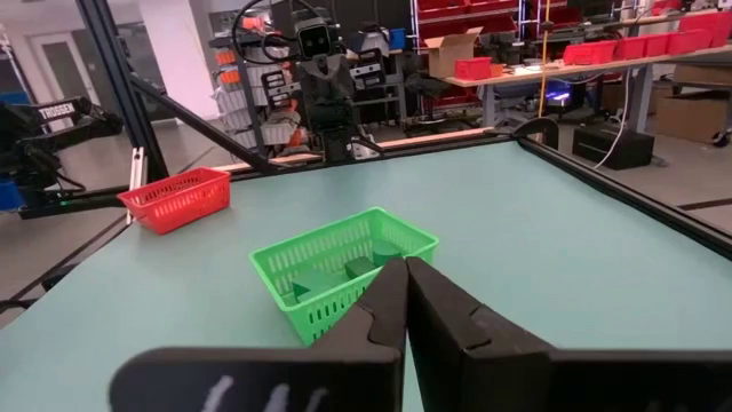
depth to the surface at [615, 164] ... 258 cm
more distant: the surface at [248, 159] or the surface at [143, 316] ... The surface at [248, 159]
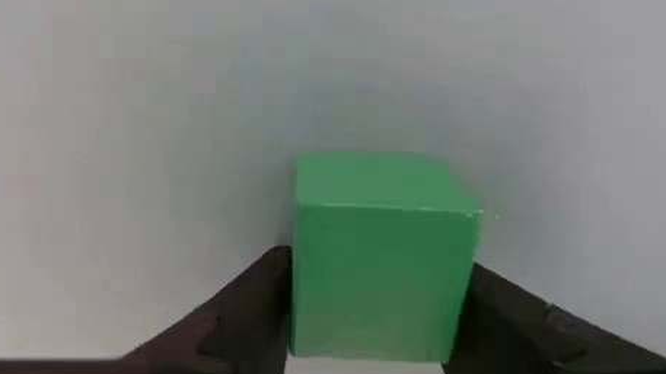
depth to the surface at [405, 319] ... 8 cm
more distant: the surface at [652, 162] or the surface at [219, 316] ... The surface at [652, 162]
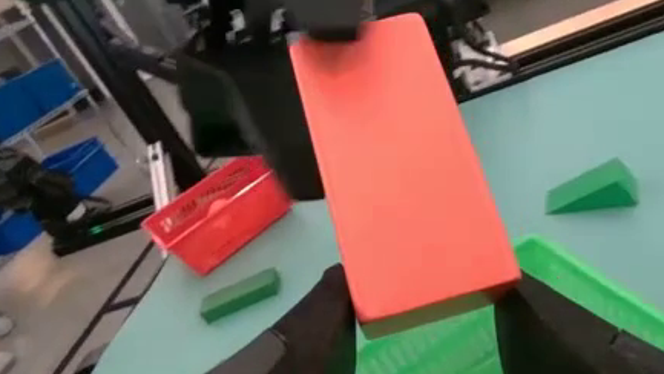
depth to the surface at [244, 310] ... 44 cm
more distant: the surface at [152, 120] or the surface at [19, 322] ... The surface at [19, 322]
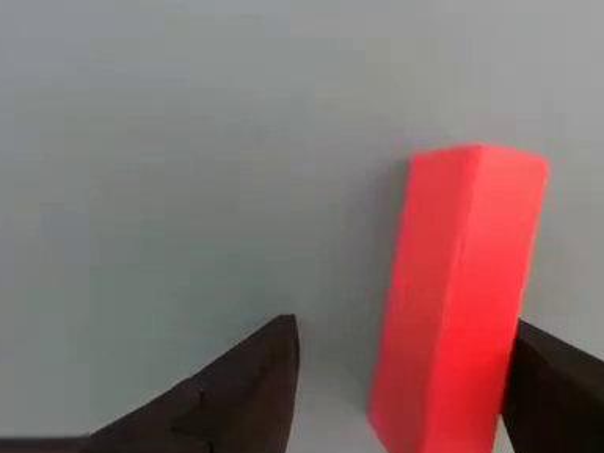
depth to the surface at [589, 257] ... 12 cm
